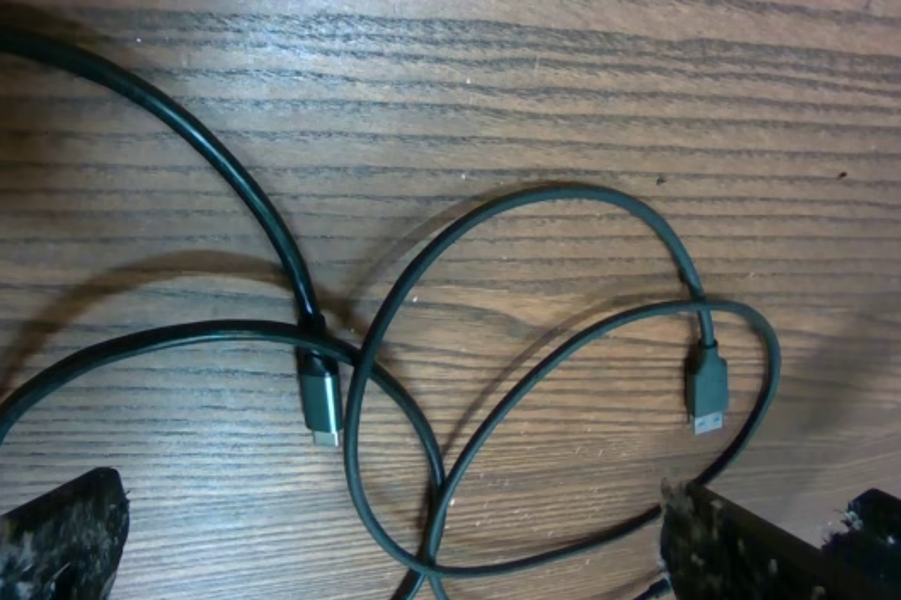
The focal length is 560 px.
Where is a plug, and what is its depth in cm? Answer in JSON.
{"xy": [704, 365], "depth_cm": 20.6}
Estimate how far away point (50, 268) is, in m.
0.119
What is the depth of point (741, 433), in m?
0.250
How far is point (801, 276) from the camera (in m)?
0.215
